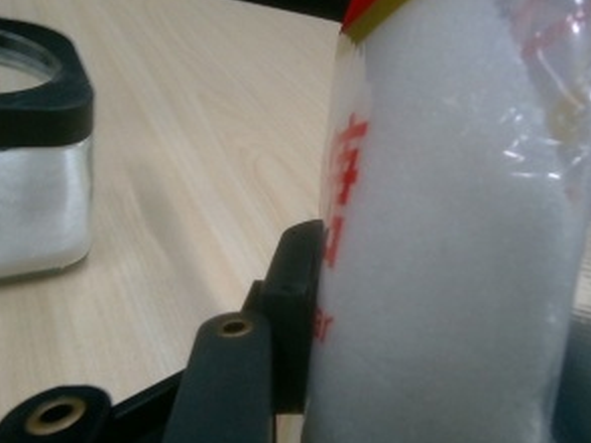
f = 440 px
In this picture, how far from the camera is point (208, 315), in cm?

21 cm

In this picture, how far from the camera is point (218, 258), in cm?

24 cm

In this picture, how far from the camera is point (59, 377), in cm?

17 cm

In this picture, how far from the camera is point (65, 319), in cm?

19 cm

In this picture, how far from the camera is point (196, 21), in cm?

50 cm

